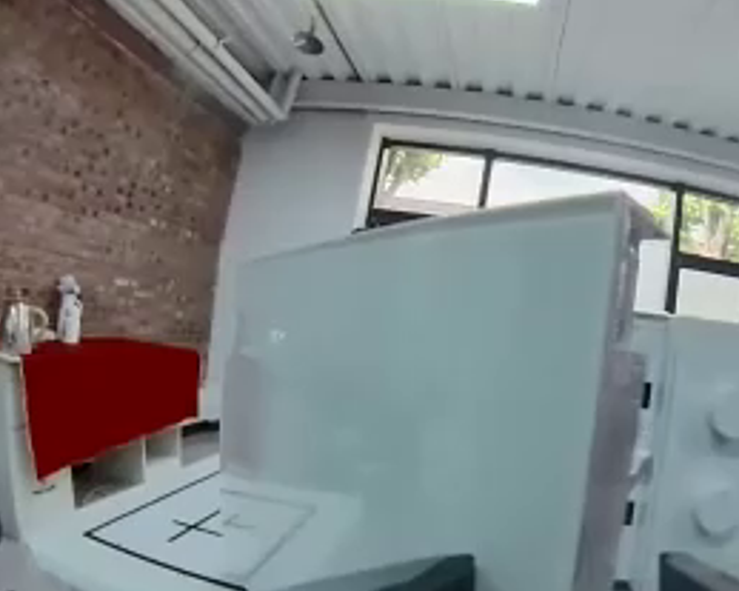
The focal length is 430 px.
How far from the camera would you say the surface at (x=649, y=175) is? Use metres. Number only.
3.07
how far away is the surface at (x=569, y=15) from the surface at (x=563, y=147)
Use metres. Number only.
1.19
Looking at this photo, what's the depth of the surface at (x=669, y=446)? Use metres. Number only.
0.25
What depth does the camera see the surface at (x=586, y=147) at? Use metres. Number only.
3.05
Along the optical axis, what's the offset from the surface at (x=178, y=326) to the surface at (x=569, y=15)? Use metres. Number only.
-1.22
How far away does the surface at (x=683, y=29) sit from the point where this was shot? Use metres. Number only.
1.83
